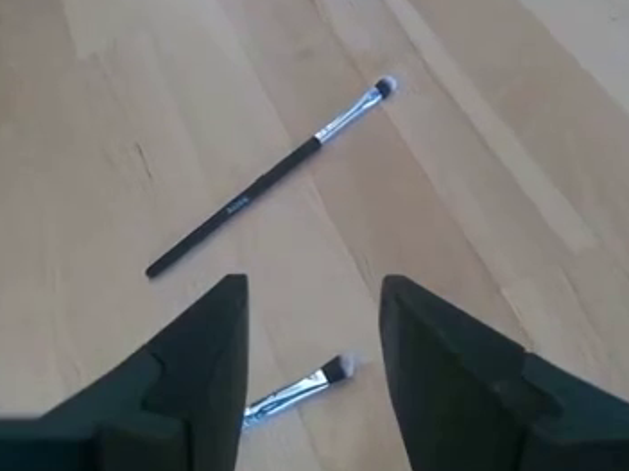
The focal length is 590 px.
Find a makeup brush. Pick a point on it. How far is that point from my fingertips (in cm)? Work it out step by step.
Where the fingertips would meet: at (321, 318), depth ≈ 10.9 cm
Makeup brush: at (384, 88), depth ≈ 29.8 cm
Forward = object depth − fingertip depth = 29.8 − 10.9 = 18.9 cm
Right of the fingertips ≈ 5.1 cm
Down from the fingertips ≈ -8.5 cm
Distance = √(forward² + right² + down²) = √(18.9² + 5.1² + (-8.5)²) = 21.3 cm
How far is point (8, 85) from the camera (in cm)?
36.3
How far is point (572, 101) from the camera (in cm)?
27.2
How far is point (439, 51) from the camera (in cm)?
30.3
